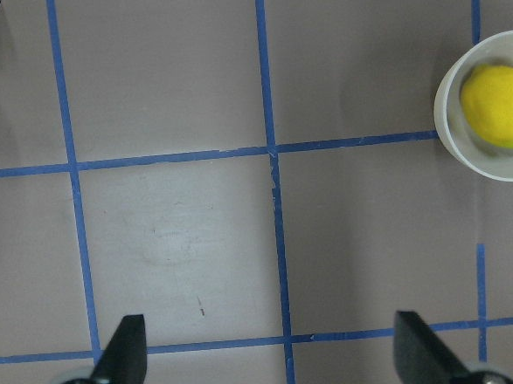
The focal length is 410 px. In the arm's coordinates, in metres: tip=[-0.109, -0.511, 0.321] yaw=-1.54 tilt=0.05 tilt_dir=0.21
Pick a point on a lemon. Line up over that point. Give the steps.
Lemon: at (487, 93)
Going straight down, the gripper lands at: (250, 206)
Offset right in the image ≈ 0.249 m
Offset up in the image ≈ 0.121 m
Image right, in the arm's axes = (cos(yaw), sin(yaw)) = (cos(-1.54), sin(-1.54)) = (0.031, -1.000)
Image up, in the arm's axes = (-sin(yaw), cos(yaw)) = (1.000, 0.031)
Move = offset right × image right + offset up × image up = 0.249 × (0.031, -1.000) + 0.121 × (1.000, 0.031) = (0.129, -0.245) m
Target = tip + move = (-0.109, -0.511) + (0.129, -0.245) = (0.020, -0.756) m
Distance to move = √(0.129² + (-0.245)²) = 0.277 m
Already lined up (within 0.02 m)? 0.277 ≥ 0.02, so no
